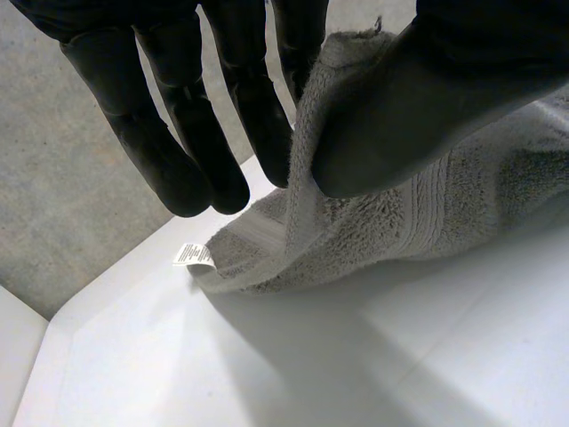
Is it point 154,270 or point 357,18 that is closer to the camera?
point 154,270

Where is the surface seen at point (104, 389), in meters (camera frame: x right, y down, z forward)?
(-0.169, 0.162, 0.324)

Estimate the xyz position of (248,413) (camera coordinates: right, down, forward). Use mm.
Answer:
(-22, 120, 212)

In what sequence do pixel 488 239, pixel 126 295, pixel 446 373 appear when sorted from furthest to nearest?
pixel 126 295 > pixel 488 239 > pixel 446 373

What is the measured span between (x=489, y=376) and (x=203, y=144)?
0.162 m

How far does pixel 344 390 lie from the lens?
0.618 ft

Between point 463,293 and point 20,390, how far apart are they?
0.507 metres

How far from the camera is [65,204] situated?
0.571m

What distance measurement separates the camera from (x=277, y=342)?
0.809ft

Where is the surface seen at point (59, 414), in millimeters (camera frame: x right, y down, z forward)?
(-219, 191, 335)

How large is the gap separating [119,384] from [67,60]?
480 millimetres

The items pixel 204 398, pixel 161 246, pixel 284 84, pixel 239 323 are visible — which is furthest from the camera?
pixel 284 84

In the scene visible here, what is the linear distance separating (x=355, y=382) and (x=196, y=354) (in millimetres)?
151

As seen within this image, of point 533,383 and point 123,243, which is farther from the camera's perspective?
point 123,243

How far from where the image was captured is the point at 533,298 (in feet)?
0.569

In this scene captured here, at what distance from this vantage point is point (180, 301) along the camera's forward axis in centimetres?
37.8

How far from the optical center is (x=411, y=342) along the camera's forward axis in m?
0.190

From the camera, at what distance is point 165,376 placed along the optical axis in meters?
0.286

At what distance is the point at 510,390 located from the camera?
14.7 cm

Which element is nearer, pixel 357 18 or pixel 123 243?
pixel 123 243

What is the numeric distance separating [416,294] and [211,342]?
17.1 centimetres

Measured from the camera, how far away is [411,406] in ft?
0.534

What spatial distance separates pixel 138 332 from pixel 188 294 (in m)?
0.067
